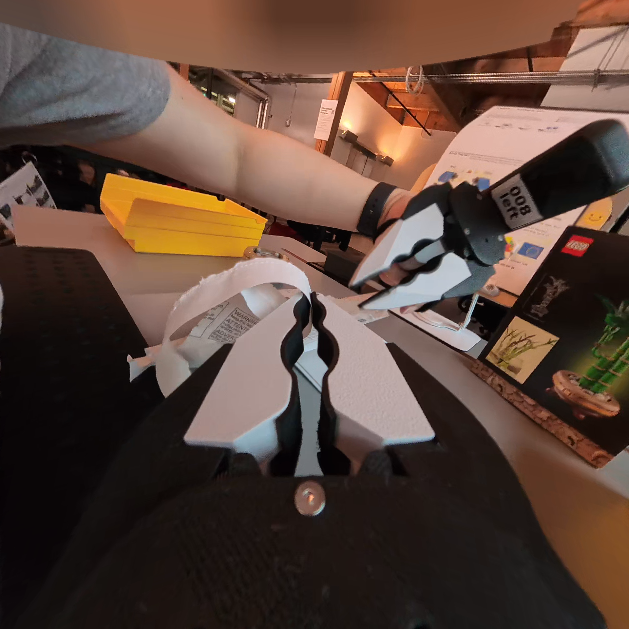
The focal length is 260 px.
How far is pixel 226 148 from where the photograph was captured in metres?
0.301

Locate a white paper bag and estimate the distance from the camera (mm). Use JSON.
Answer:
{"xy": [218, 326], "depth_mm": 144}

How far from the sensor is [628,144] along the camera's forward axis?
15.1 centimetres

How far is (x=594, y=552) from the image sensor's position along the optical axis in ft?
0.755

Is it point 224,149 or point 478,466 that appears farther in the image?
point 224,149

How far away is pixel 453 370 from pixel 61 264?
1.975 ft

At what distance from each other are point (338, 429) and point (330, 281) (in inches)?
25.47

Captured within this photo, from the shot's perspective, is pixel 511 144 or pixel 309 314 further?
pixel 511 144

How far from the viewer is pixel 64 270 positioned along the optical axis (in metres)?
0.333

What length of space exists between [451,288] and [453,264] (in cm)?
2.0

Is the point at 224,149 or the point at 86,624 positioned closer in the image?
the point at 86,624

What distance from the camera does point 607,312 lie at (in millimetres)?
334

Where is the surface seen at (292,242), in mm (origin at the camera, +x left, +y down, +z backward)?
(86, -276, -1008)

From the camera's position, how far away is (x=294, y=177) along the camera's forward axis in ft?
1.014

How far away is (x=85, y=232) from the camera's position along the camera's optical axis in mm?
515

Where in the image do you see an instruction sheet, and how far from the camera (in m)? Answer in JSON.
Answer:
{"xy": [510, 146], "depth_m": 0.525}

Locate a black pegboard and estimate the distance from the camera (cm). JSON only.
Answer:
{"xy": [51, 323], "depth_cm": 24.9}

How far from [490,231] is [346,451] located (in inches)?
9.20

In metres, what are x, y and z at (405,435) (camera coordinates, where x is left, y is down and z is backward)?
(-0.022, 0.030, -0.065)

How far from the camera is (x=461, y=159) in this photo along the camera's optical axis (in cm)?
56.7

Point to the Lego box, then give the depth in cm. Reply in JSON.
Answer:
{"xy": [561, 340], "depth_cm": 36.9}
